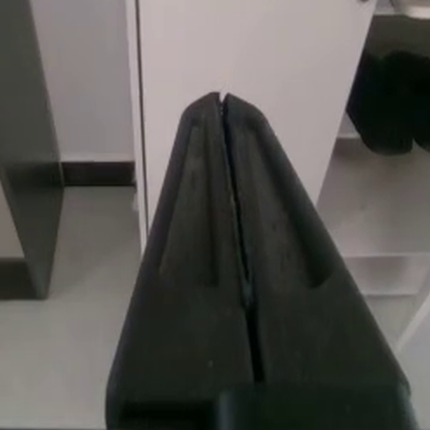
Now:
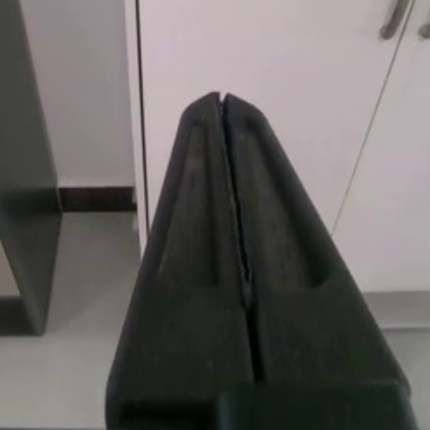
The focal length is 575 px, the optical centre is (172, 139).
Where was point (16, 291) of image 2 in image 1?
[21, 254]
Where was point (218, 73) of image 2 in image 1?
[210, 35]
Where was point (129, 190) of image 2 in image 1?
[129, 166]
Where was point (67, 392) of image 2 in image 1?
[69, 359]
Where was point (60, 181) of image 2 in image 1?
[62, 156]
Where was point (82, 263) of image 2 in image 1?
[83, 234]
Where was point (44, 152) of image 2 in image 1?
[47, 125]
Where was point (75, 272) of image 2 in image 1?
[77, 243]
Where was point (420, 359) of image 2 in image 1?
[406, 324]
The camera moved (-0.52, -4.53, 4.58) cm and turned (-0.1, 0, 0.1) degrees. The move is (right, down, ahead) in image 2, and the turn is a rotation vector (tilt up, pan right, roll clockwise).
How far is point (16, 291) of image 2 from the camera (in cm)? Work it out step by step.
In image 1: (21, 254)
Lens distortion: small
Corrected for the turn = (21, 254) rotated by (0.1, 0, -0.1) degrees = (21, 253)
Parallax in y = 253 - 291 = -38 px
Pixels from centre = 253 - 139 = 114 px
Depth = (focal length * move down - pixels from centre * move ahead) / parallax = (575 * (-4.53) - 114 * 4.58) / (-38) = (-2604.75 - 522.12) / (-38) = -3126.87 / (-38) = 82.3 cm
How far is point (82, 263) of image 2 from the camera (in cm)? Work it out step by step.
In image 1: (83, 234)
Lens distortion: small
Corrected for the turn = (83, 234) rotated by (0.1, 0, -0.1) degrees = (83, 233)
Parallax in y = 233 - 263 = -30 px
Pixels from centre = 233 - 139 = 94 px
Depth = (focal length * move down - pixels from centre * move ahead) / parallax = (575 * (-4.53) - 94 * 4.58) / (-30) = (-2604.75 - 430.52) / (-30) = -3035.27 / (-30) = 101.2 cm
